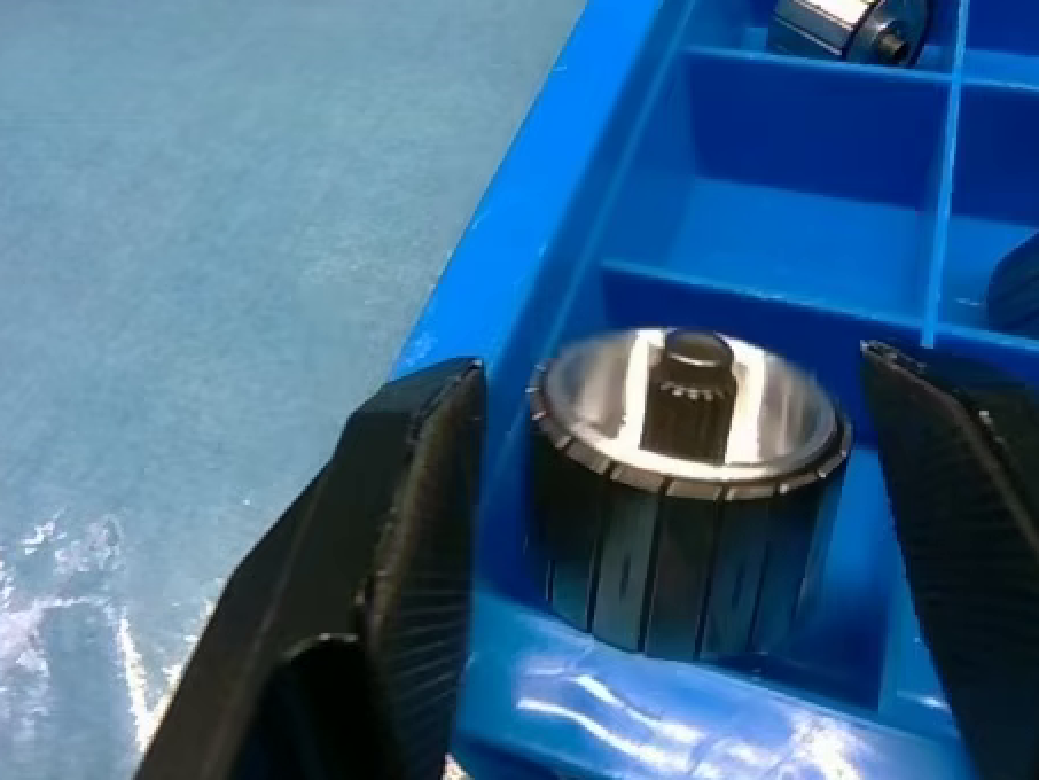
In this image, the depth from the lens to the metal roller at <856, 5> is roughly 194 millimetres.
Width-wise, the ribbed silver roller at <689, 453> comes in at 34 millimetres.
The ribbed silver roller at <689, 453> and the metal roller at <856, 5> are 130 millimetres apart.
